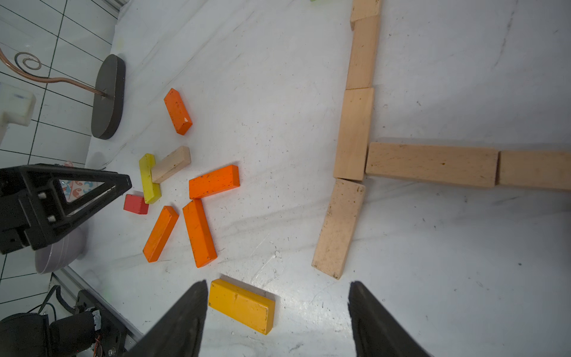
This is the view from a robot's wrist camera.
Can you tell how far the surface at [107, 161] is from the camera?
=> Depth: 494 mm.
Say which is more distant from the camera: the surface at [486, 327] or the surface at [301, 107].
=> The farther one is the surface at [301, 107].
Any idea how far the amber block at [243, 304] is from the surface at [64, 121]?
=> Approximately 687 mm.
